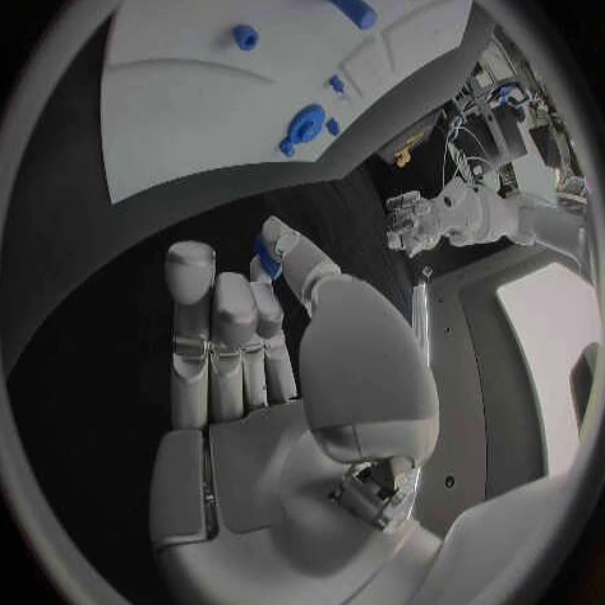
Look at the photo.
How far away from the viewer does pixel (246, 151) sit? Use mm. Roughly is fine. Leave out the unit.
=> 190
Camera distance of pixel (407, 296)? Use mm. Roughly is fine. Leave out the unit.
=> 2134
Which is closest to the camera between pixel (250, 183) and pixel (336, 239)?
=> pixel (250, 183)
Please compute the straight-line distance between pixel (250, 183) and pixel (336, 239). Use mm. Roughly is fine. Leave out the unit.
=> 860
Give the depth of pixel (416, 141) relative to the camera. Use mm. Roughly is fine. Leave out the unit.
=> 1194
closer to camera: pixel (201, 403) or pixel (295, 112)?
=> pixel (201, 403)
Distance of pixel (246, 151) relative to pixel (295, 112)? Use mm. Roughly is fine. Leave out the unit.
=> 76
